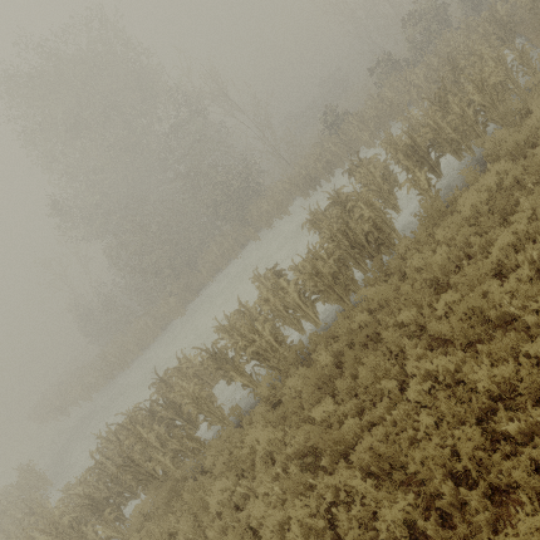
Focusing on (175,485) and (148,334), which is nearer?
(175,485)

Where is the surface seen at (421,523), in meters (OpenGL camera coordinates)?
(1.84, -3.08, -4.61)

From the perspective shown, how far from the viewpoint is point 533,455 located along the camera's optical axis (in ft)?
13.2

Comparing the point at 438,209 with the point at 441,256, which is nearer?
the point at 441,256

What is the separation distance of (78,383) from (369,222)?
28363 millimetres

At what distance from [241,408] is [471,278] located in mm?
6836

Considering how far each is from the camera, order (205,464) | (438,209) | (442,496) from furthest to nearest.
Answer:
(205,464), (438,209), (442,496)

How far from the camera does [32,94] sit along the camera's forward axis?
26189 millimetres

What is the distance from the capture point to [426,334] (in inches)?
283

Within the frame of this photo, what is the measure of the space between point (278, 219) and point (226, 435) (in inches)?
743

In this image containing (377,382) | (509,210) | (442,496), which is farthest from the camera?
(509,210)

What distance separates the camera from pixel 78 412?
107 feet

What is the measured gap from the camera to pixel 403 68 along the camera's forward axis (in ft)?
78.2

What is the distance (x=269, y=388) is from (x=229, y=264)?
19.6m

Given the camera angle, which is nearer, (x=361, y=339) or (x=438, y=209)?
(x=361, y=339)

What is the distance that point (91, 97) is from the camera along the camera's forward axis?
28.9 meters

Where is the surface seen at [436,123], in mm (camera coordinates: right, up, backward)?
(4773, 4175, -11064)

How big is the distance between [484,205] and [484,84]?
433 cm

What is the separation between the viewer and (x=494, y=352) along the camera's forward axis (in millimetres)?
5263

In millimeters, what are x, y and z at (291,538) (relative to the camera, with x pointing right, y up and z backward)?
(322, -3734, -5501)

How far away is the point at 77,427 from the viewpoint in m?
28.3

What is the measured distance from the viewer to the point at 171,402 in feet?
40.6
